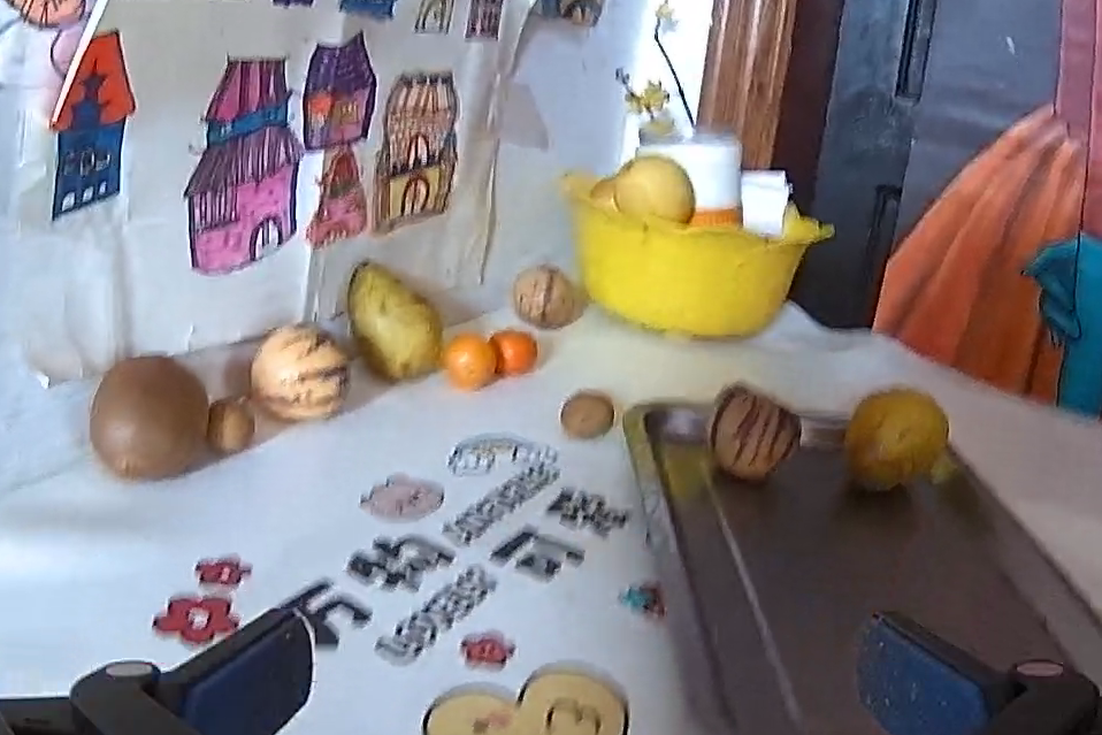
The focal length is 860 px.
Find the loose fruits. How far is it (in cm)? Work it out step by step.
Position in the image: (298, 372)
Edges: (296, 421), (303, 326)
Apparent size = √((303 − 296)² + (421 − 326)²) = 95 px
Actual size ≈ 4.9 cm
Depth = focal length × actual size / apparent size = 860 × 4.9 / 95 = 44.4 cm
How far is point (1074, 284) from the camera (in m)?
0.84
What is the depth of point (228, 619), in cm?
27.9
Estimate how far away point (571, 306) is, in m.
0.64
